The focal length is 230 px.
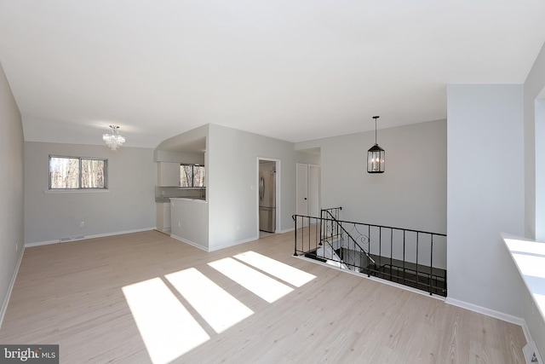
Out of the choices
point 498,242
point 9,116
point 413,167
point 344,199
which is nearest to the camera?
point 498,242

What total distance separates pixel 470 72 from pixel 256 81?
2227 mm

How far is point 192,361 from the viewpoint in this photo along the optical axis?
72.6 inches

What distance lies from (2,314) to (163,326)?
1750 mm

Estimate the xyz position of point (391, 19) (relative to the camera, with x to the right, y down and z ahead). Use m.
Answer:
(0.84, -1.15, 1.66)

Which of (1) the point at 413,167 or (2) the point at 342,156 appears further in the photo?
(2) the point at 342,156

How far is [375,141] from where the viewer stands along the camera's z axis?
17.2 feet

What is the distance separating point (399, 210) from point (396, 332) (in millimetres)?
3226

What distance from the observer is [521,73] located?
7.48 feet

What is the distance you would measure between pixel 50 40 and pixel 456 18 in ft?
10.3

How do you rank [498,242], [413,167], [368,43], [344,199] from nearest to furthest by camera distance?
[368,43] → [498,242] → [413,167] → [344,199]

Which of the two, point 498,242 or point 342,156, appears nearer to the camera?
point 498,242

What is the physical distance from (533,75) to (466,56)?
0.61 meters

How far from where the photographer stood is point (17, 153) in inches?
150

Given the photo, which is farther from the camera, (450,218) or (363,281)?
(363,281)

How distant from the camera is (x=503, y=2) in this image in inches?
57.6

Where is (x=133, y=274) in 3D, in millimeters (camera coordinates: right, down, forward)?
(-2119, 1413, 3568)

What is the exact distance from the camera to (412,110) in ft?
12.7

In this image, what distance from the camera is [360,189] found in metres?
5.50

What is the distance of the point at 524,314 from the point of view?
7.41 ft

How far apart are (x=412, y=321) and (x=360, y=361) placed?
90 centimetres

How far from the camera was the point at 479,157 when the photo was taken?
2578 mm

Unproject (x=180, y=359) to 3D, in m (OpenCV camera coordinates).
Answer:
(-0.74, 1.41, 1.87)
